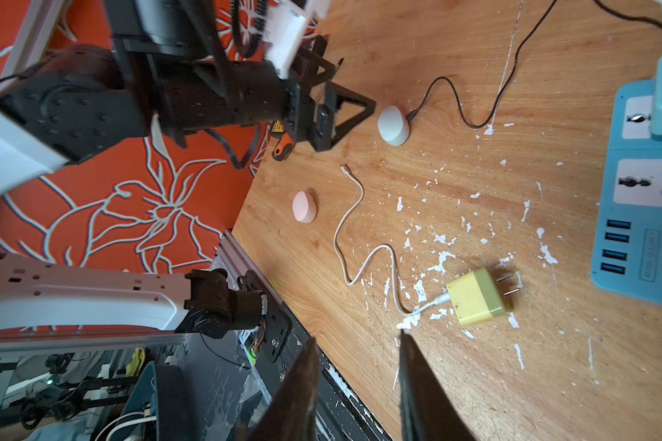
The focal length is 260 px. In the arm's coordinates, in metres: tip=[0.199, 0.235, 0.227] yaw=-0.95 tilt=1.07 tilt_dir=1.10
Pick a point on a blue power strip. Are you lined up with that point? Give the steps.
Blue power strip: pixel (650, 203)
Going straight down, the gripper lands at: (510, 340)
Gap right in the image ~ 0.116 m
Gap up in the image ~ 0.087 m
Image right, in the arm's axes = (cos(yaw), sin(yaw)) = (cos(-0.95), sin(-0.95)) = (0.582, -0.813)
Image up, in the arm's axes = (-sin(yaw), cos(yaw)) = (0.813, 0.582)
Move = gap right * image right + gap up * image up = 0.116 * (0.582, -0.813) + 0.087 * (0.813, 0.582) = (0.138, -0.044) m
Goal = tip + move = (0.199, 0.235) + (0.138, -0.044) = (0.337, 0.191) m
Distance to move = sqrt(0.138**2 + (-0.044)**2) = 0.145 m
Lined up (within 0.02 m)? 0.145 >= 0.02, so no
